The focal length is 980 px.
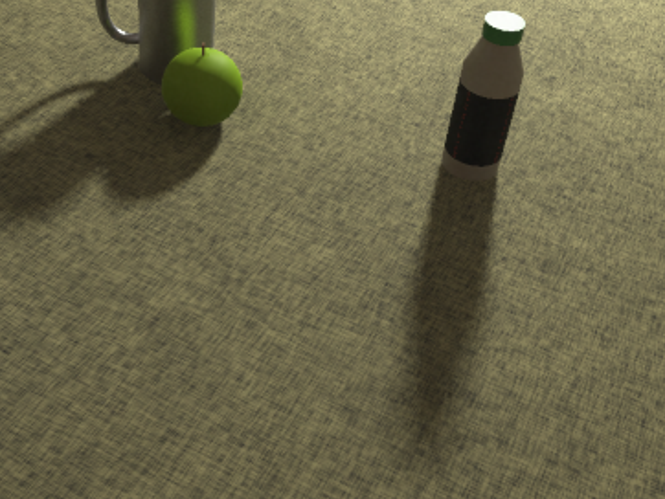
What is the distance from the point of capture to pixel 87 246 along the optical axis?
0.69 meters

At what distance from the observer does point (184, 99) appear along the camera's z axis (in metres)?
0.77

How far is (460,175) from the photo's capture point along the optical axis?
79.3 centimetres

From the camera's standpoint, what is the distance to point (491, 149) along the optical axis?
2.540ft

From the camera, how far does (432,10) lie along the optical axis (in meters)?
1.00

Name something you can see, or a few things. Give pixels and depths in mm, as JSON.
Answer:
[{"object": "bottle", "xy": [485, 99], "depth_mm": 742}, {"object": "mug", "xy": [166, 0], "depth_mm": 792}]

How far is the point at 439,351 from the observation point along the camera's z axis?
65.2 cm

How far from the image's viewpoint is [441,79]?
904mm
